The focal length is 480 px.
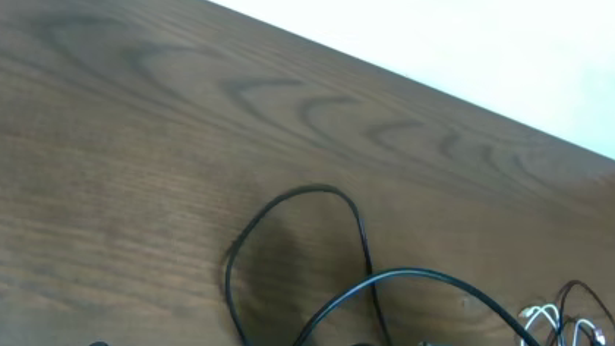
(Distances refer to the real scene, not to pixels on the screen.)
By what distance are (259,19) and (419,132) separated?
0.269m

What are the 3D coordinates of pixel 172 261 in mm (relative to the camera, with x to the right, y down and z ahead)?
(-129, 84, 439)

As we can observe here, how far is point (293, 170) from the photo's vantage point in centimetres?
54.7

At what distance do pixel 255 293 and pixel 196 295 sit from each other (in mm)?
63

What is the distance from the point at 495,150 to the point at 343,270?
1.215 feet

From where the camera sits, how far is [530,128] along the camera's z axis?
0.847 meters

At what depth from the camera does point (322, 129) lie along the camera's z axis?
1.929 ft

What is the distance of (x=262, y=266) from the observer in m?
0.491

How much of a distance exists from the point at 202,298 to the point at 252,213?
0.343 ft

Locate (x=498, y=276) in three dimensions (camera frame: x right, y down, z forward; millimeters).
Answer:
(270, 148, 692)

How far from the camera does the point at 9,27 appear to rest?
0.418 meters

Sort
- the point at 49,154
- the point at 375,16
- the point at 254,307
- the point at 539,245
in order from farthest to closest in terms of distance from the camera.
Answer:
the point at 539,245 > the point at 375,16 > the point at 254,307 > the point at 49,154

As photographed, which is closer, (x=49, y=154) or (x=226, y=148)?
(x=49, y=154)

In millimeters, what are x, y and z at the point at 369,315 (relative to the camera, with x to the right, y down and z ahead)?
(71, 165, 548)

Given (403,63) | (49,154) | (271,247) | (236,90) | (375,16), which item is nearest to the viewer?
(49,154)

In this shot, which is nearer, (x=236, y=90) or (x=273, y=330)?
(x=273, y=330)

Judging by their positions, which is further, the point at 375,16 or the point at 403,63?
the point at 403,63

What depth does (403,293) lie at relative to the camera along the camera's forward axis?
0.586 metres

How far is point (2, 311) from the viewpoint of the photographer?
1.153 feet

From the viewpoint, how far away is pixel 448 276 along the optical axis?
62.5 cm

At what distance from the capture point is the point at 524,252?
0.741 metres

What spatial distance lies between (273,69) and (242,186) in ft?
0.511

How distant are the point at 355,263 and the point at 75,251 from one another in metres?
0.306
